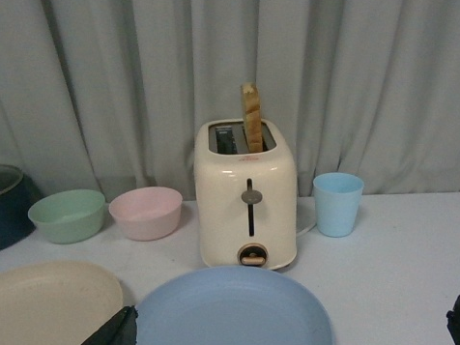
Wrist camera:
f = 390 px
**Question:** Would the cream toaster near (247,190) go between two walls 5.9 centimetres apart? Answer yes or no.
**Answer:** No

